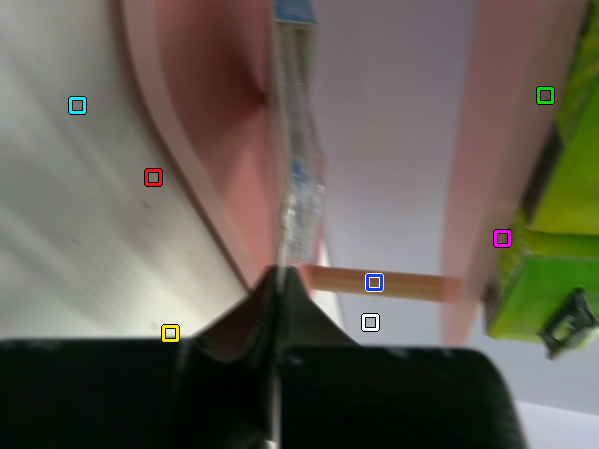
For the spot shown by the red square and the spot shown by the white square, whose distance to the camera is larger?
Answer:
The spot shown by the white square
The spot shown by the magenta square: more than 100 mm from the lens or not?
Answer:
Yes
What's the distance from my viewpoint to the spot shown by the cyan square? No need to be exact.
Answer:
Roughly 160 mm
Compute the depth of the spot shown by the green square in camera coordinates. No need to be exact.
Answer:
Roughly 138 mm
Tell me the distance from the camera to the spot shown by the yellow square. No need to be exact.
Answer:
Roughly 237 mm
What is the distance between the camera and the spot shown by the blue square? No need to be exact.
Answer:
Roughly 431 mm
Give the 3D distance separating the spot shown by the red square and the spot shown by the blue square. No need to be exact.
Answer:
Roughly 295 mm
